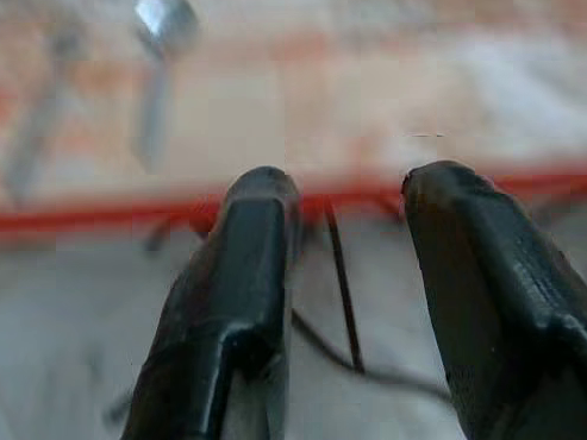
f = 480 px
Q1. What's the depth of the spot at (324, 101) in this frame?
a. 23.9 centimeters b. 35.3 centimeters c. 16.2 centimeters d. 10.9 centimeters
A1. a.

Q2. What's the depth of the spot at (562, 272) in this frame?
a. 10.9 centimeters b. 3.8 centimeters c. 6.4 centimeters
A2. c.

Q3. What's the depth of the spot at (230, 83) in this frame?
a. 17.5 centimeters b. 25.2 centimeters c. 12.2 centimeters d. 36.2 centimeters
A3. b.

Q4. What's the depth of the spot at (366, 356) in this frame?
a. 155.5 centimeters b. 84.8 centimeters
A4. b.

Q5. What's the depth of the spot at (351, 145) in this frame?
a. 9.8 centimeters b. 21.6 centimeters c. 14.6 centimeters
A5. b.

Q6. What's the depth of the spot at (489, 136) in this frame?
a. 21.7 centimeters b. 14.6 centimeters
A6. a.

